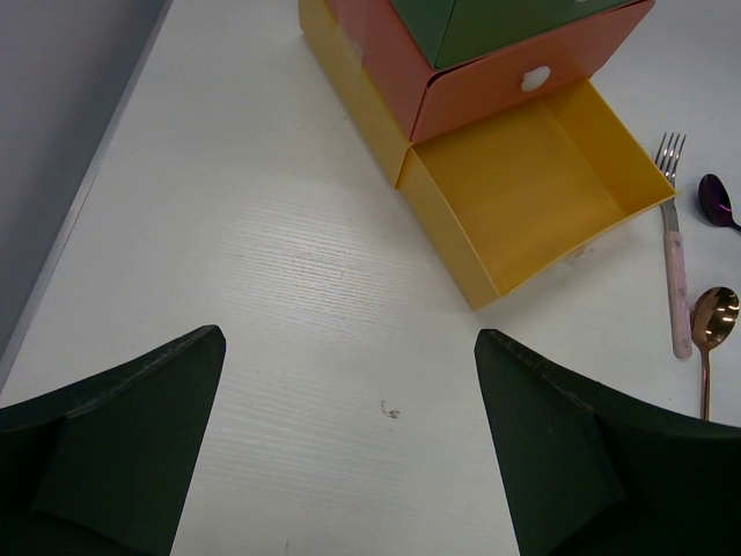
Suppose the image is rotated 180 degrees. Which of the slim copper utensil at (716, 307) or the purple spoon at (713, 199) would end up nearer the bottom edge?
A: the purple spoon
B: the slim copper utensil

A: the purple spoon

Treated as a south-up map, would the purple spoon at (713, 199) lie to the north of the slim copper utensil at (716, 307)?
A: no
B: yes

A: no

